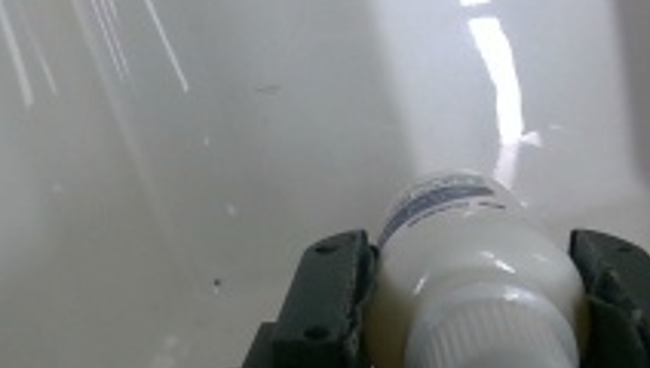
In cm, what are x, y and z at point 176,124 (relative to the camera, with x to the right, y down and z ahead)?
(-3.8, -1.5, 18.5)

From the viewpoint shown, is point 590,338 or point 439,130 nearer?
point 590,338

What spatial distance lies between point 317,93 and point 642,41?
9.1 cm

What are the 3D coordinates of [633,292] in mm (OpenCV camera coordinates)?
(40, 14, 80)

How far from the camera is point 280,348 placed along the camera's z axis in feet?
0.251

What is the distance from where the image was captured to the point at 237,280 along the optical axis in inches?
7.52

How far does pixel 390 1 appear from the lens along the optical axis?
0.591ft

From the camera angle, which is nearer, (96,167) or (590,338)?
(590,338)

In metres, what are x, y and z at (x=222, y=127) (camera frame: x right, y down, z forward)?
(-0.027, -0.015, 0.186)

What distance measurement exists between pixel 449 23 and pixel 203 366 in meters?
0.118

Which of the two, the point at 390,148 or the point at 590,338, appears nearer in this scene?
the point at 590,338

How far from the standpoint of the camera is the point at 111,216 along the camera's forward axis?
186mm

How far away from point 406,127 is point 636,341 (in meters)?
0.117

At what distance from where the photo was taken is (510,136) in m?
0.185

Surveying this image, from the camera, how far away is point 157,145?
186 millimetres

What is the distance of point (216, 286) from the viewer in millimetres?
192

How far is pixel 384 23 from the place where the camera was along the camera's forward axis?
0.181 meters

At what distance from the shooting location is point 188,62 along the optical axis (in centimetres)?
18.3

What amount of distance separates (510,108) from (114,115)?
106 millimetres

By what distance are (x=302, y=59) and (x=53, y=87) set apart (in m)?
0.063

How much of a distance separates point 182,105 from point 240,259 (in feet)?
0.144
